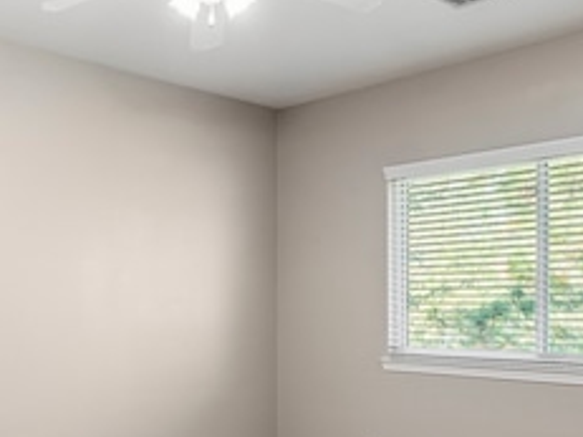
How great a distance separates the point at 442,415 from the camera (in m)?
4.93

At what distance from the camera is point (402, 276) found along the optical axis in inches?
207

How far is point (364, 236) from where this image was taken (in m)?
5.40

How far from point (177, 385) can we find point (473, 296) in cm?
190

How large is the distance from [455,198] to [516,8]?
123 centimetres

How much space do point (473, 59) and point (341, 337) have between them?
74.2 inches

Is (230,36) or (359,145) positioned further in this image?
(359,145)

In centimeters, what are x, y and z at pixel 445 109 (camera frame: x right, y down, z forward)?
(88, -62, 513)

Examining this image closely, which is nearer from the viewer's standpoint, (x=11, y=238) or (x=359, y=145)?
(x=11, y=238)

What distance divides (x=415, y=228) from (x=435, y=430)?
1.27 meters

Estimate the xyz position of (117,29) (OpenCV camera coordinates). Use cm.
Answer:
(-92, -98, 422)

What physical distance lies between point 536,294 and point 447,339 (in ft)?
2.00

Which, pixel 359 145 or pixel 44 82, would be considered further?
pixel 359 145

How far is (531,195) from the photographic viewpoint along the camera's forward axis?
15.7ft

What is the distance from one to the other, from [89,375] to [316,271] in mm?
1821

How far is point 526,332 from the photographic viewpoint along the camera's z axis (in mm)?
4738

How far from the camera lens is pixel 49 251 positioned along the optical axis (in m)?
4.38

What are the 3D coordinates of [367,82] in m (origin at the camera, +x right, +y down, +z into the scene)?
(0.45, -0.84, 5.38)

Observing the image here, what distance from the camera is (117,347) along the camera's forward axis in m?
4.71

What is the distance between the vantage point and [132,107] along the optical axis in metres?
4.96

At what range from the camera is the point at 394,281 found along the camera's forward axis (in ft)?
17.2
